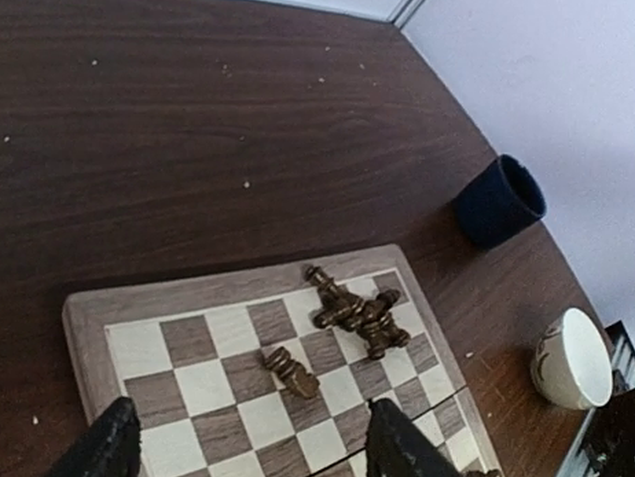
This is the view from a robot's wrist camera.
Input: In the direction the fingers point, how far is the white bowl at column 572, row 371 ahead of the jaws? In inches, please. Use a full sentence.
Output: In the pointing direction, the distance still to close between the jaws and the white bowl at column 572, row 371 is 7.4 inches.
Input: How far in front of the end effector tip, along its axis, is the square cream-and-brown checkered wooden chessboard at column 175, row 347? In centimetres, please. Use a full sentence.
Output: The forward distance from the fingertips along the approach axis to the square cream-and-brown checkered wooden chessboard at column 175, row 347 is 13.2 centimetres.
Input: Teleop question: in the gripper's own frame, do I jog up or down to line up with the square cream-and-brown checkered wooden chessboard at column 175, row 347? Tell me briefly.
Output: It's down.
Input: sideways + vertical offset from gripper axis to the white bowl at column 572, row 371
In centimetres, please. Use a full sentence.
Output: It's 31.5 centimetres right and 22.9 centimetres down in the gripper's frame.
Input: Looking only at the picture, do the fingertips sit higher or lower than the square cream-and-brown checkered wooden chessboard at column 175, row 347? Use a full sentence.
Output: The fingertips are lower in the picture.
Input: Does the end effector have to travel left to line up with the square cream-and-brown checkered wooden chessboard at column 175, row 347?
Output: yes
